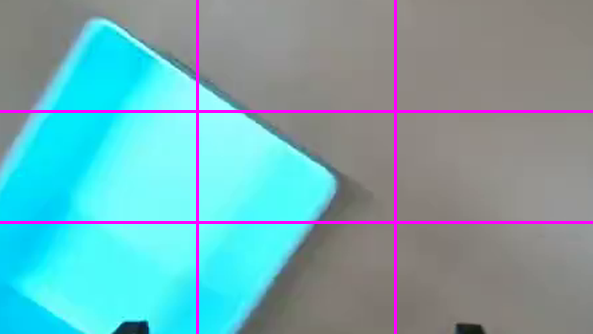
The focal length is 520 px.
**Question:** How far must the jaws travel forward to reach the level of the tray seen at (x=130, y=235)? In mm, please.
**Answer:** 380 mm

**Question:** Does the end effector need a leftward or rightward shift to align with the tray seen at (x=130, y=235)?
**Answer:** left

